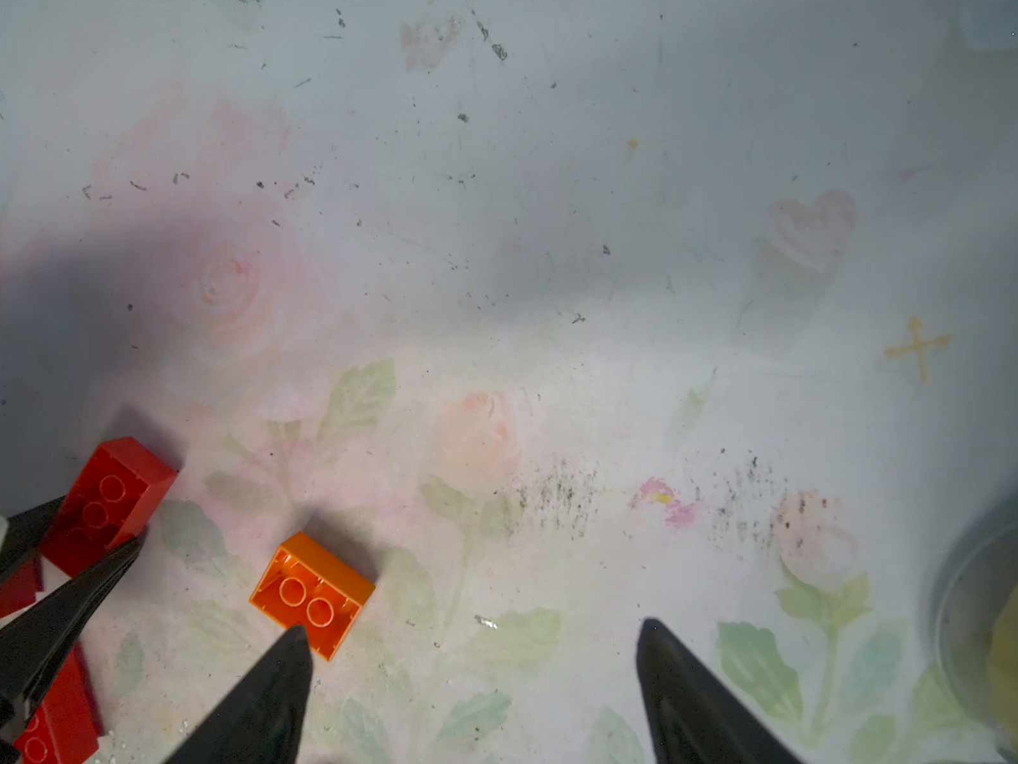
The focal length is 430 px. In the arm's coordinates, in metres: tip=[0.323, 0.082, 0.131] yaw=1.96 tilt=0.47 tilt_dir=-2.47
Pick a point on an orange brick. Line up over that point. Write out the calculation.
Orange brick: pixel (314, 594)
Spot straight below the gripper: (499, 500)
Gap right in the image ≈ -0.085 m
Gap up in the image ≈ -0.039 m
Image right, in the arm's axes = (cos(yaw), sin(yaw)) = (cos(1.96), sin(1.96)) = (-0.379, 0.925)
Image up, in the arm's axes = (-sin(yaw), cos(yaw)) = (-0.925, -0.379)
Move = gap right × image right + gap up × image up = -0.085 × (-0.379, 0.925) + (-0.039) × (-0.925, -0.379) = (0.068, -0.064) m
Target = tip + move = (0.323, 0.082) + (0.068, -0.064) = (0.391, 0.018) m
Length of the move = √(0.068² + (-0.064)²) = 0.093 m
Lined up before the move (within 0.02 m)? 0.093 ≥ 0.02, so no
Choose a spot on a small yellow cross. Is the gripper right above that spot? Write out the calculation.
Small yellow cross: pixel (919, 346)
Spot straight below the gripper: (499, 500)
Gap right in the image ≈ 0.184 m
Gap up in the image ≈ 0.070 m
Image right, in the arm's axes = (cos(yaw), sin(yaw)) = (cos(1.96), sin(1.96)) = (-0.379, 0.925)
Image up, in the arm's axes = (-sin(yaw), cos(yaw)) = (-0.925, -0.379)
Move = gap right × image right + gap up × image up = 0.184 × (-0.379, 0.925) + 0.070 × (-0.925, -0.379) = (-0.134, 0.144) m
Target = tip + move = (0.323, 0.082) + (-0.134, 0.144) = (0.189, 0.226) m
Length of the move = √((-0.134)² + 0.144²) = 0.197 m
Lined up (within 0.02 m)? 0.197 ≥ 0.02, so no
